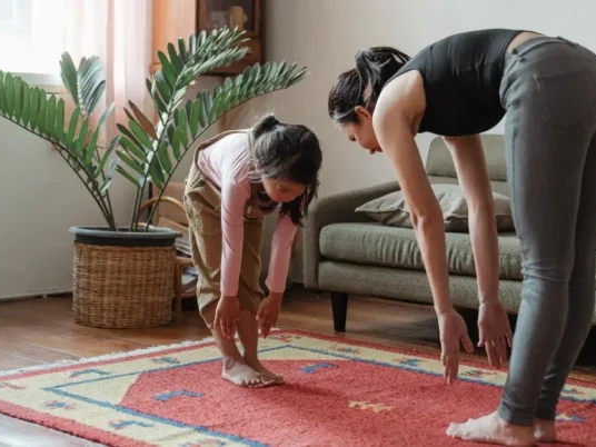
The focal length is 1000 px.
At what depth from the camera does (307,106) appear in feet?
15.8

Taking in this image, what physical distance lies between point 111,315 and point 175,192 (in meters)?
1.01

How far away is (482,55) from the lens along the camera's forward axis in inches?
73.2

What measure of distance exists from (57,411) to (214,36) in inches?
70.9

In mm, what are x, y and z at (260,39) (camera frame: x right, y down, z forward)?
(-182, -899, 4882)

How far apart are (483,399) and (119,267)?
159 centimetres

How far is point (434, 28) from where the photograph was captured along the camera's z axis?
4.36 metres

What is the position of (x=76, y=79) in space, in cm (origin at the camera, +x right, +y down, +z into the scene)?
(-85, -55, 381)

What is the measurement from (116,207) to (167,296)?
103 centimetres

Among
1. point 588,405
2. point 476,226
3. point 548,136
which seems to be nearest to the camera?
point 548,136

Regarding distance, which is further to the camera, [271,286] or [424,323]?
[424,323]

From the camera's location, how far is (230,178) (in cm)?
239

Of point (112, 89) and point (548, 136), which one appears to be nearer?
point (548, 136)

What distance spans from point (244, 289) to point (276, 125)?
487mm

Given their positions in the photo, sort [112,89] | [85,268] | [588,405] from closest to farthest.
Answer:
1. [588,405]
2. [85,268]
3. [112,89]

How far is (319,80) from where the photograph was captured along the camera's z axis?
4.74 m

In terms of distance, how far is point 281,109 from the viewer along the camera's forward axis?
4.93 metres

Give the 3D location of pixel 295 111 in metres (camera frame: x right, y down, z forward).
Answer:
(-0.01, -0.54, 4.87)

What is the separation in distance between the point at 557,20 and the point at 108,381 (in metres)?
2.39

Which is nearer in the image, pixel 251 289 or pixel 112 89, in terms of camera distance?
pixel 251 289

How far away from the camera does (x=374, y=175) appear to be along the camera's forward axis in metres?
4.58

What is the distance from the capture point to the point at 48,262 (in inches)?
172

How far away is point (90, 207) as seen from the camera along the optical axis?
14.8 feet
